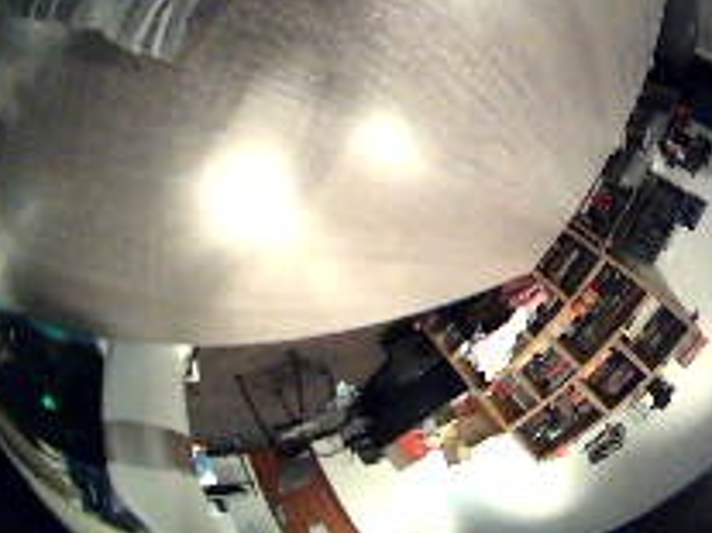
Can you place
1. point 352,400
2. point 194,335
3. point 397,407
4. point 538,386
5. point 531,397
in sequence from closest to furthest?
1. point 194,335
2. point 538,386
3. point 531,397
4. point 397,407
5. point 352,400

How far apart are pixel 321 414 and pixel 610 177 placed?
271.4 cm

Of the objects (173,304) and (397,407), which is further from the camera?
(397,407)

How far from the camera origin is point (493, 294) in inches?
52.37

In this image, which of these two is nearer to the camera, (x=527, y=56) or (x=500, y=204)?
(x=527, y=56)

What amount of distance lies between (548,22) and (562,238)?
200.8 centimetres

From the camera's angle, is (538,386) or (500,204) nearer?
(500,204)

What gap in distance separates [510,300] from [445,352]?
1.173m

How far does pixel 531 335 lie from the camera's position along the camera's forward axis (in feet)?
5.645

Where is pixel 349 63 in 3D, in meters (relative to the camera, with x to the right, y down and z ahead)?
(-0.006, -0.088, 0.091)

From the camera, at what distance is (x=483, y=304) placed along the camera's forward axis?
136.4 cm

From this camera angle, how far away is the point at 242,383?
71.96 inches

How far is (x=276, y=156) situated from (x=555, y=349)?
2139mm

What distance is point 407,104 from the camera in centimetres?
11.5

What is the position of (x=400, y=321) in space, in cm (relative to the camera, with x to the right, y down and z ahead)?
(35.6, 46.1, 215.4)

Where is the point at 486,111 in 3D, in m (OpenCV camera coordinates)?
(0.088, -0.100, 0.137)

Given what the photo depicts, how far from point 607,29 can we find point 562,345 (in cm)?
197.3

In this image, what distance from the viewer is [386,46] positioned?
0.089 metres

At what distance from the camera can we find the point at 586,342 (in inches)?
57.88

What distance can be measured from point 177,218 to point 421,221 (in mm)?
155

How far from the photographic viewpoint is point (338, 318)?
9.04 inches

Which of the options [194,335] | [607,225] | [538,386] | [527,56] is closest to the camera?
[527,56]

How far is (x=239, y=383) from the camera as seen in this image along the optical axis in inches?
72.07
